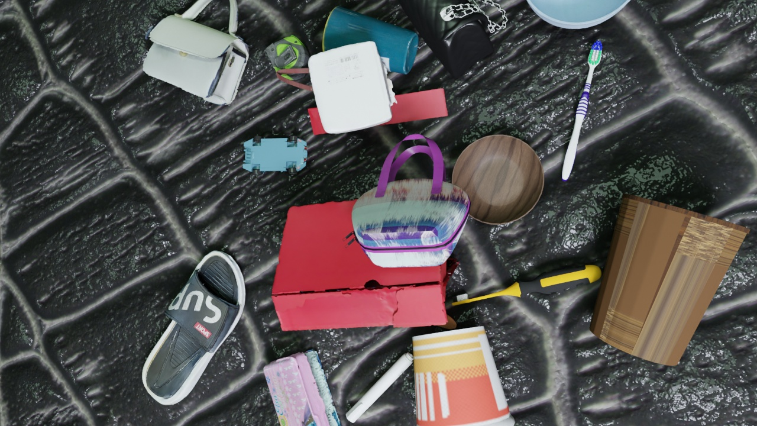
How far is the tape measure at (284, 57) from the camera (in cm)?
83.1
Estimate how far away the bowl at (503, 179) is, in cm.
73.0
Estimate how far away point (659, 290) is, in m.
0.562
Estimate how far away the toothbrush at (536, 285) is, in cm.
71.6
